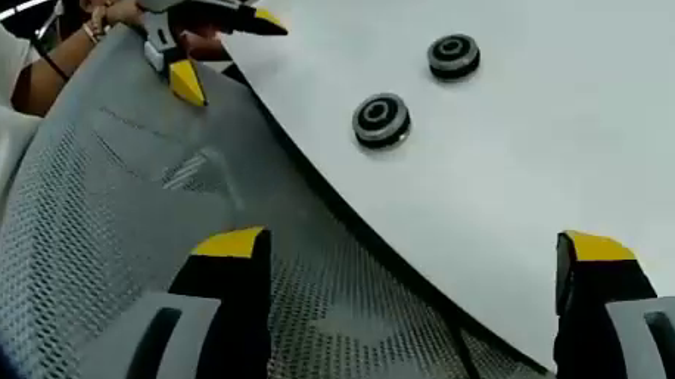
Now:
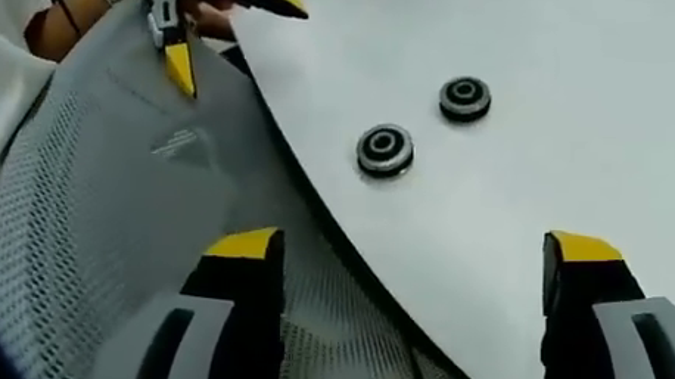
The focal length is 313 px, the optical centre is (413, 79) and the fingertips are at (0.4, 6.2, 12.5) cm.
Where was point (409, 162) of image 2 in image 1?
[405, 126]
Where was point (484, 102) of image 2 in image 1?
[472, 55]
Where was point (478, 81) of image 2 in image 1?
[464, 37]
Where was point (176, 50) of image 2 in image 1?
[180, 66]
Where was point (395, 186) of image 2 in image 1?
[394, 154]
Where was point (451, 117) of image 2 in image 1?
[441, 75]
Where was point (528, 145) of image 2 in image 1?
[524, 90]
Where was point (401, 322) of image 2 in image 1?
[435, 299]
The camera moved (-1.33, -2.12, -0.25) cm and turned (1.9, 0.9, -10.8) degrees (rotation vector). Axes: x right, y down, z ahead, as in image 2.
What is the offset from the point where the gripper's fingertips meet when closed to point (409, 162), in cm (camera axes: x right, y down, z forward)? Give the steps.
Same point in image 1: (405, 126)
Lens distortion: small
Corrected for the turn = (405, 126) rotated by (-1.9, -0.9, 10.8) degrees = (390, 134)
Disparity in y = 134 - 162 = -28 px
Pixels from centre = 134 - 79 = 55 px
Depth = (focal length × move down - pixels from centre × move ahead) / disparity = (313 × (-2.12) - 55 × (-0.25)) / (-28) = (-663.56 - (-13.75)) / (-28) = -649.81 / (-28) = 23.2 cm
Right of the camera = (x - centre x) × depth / focal length = (409 - 413) × 23.2 / 313 = -0.3 cm
Down from the camera = (y - centre y) × depth / focal length = (162 - 79) × 23.2 / 313 = 6.2 cm
Offset = (right, down, depth) - fingertips = (-0.3, 6.2, 23.2) - (0.4, 6.2, 12.5) = (-0.7, 0.0, 10.7) cm
Between the fingers? no
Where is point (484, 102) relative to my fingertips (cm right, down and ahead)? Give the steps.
Same point in image 1: (472, 55)
Lens distortion: small
Corrected for the turn = (472, 55) rotated by (-1.9, -0.9, 10.8) degrees = (469, 76)
Disparity in y = 76 - 102 = -26 px
Pixels from centre = 76 - 79 = -3 px
Depth = (focal length × move down - pixels from centre × move ahead) / disparity = (313 × (-2.12) - (-3) × (-0.25)) / (-26) = (-663.56 - 0.75) / (-26) = -664.31 / (-26) = 25.6 cm
Right of the camera = (x - centre x) × depth / focal length = (484 - 413) × 25.6 / 313 = 5.8 cm
Down from the camera = (y - centre y) × depth / focal length = (102 - 79) × 25.6 / 313 = 1.9 cm
Offset = (right, down, depth) - fingertips = (5.8, 1.9, 25.6) - (0.4, 6.2, 12.5) = (5.4, -4.3, 13.1) cm
Between the fingers? no
